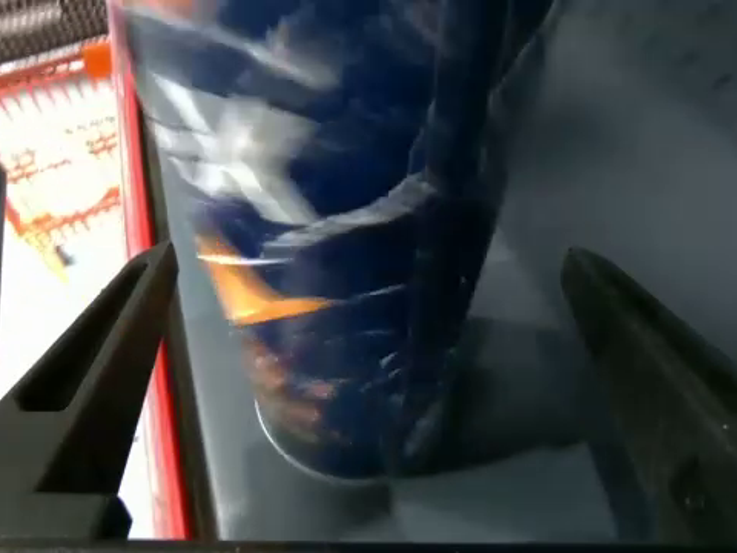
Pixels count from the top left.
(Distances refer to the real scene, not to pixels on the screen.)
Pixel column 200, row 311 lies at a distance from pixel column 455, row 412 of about 11 cm.
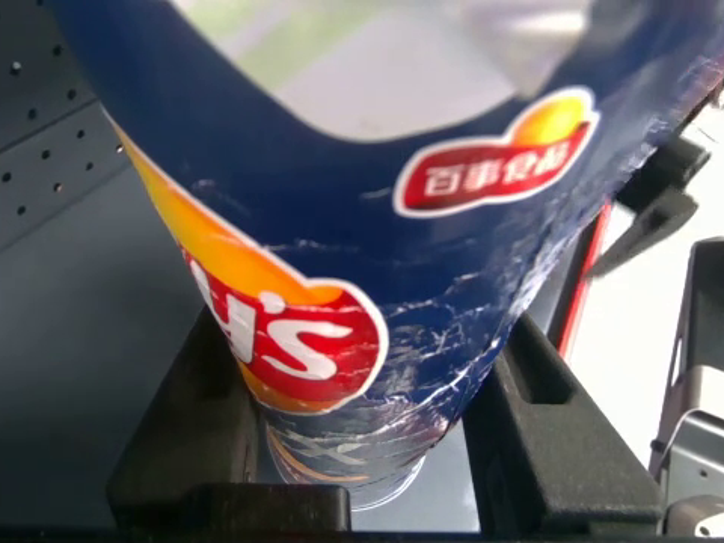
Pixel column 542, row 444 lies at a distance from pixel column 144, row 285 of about 23 cm.
